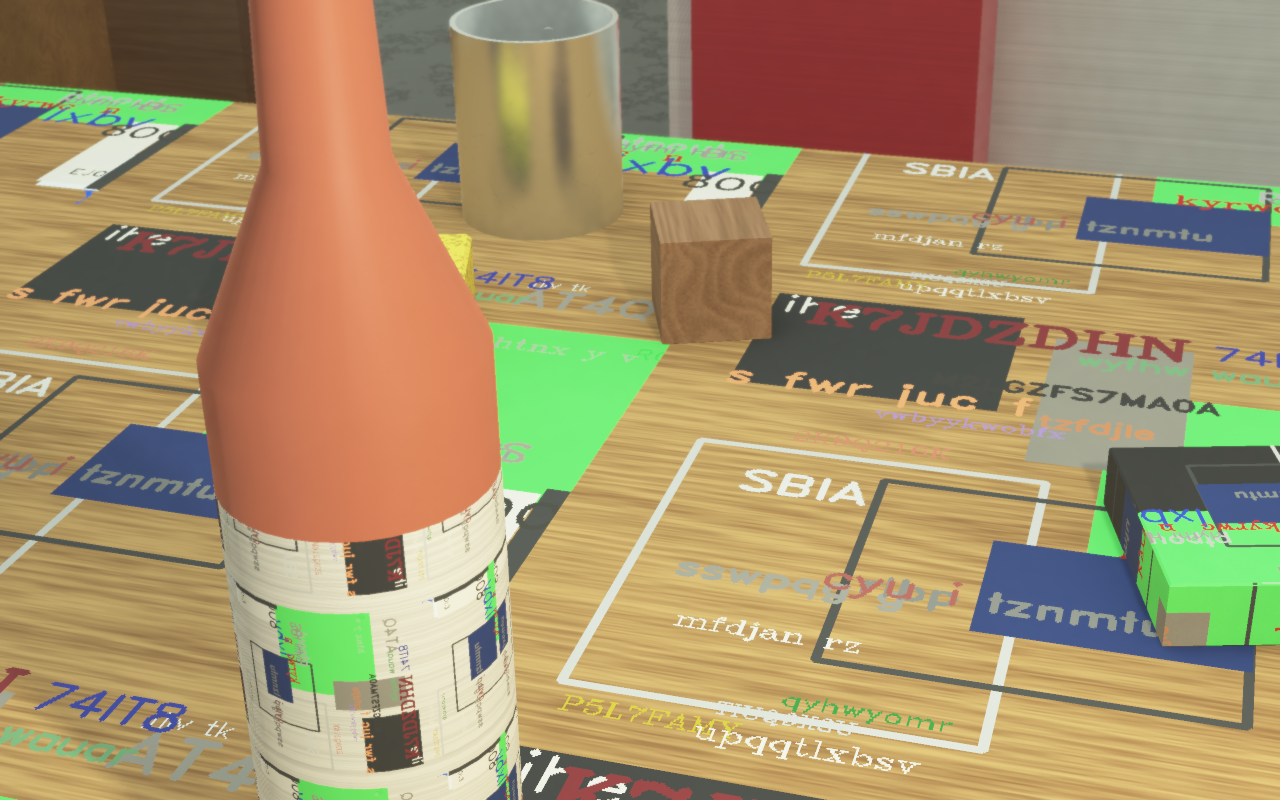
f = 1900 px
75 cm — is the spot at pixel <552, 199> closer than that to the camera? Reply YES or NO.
NO.
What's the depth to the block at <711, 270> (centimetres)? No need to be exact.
90 cm.
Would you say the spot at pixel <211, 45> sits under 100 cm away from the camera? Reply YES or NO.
NO.
